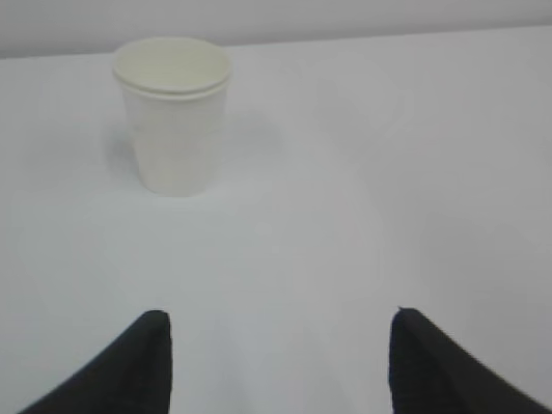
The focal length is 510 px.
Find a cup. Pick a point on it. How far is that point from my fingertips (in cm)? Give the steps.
Where the fingertips would meet: pixel (281, 347), depth ≈ 12.0 cm
Cup: pixel (171, 115), depth ≈ 29.2 cm
Forward = object depth - fingertip depth = 29.2 - 12.0 = 17.2 cm
Right of the fingertips ≈ -5.9 cm
Down from the fingertips ≈ -8.8 cm
Straight-line distance = √(forward² + right² + down²) = √(17.2² + (-5.9)² + (-8.8)²) = 20.2 cm
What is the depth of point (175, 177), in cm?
32.6
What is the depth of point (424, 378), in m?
0.096
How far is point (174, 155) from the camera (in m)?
0.312
